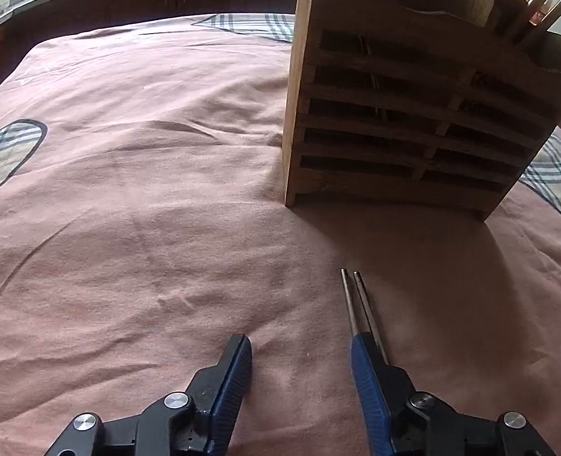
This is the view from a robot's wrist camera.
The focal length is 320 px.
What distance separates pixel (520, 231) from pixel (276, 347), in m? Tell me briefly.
The vector from pixel (520, 231) to pixel (276, 347) has a length of 0.195 metres.
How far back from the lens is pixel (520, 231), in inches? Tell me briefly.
Along the camera's viewing axis, pixel (520, 231) is 7.4 inches out.
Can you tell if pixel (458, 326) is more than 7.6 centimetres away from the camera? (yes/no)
Yes.
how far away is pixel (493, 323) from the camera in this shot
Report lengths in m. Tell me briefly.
From the lens, pixel (493, 323) is about 0.137 metres away.
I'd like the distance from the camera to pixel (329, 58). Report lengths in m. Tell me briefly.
The distance from the camera to pixel (329, 58) is 0.111 metres.
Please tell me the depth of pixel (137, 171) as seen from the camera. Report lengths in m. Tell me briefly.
Along the camera's viewing axis, pixel (137, 171) is 0.178 metres out.
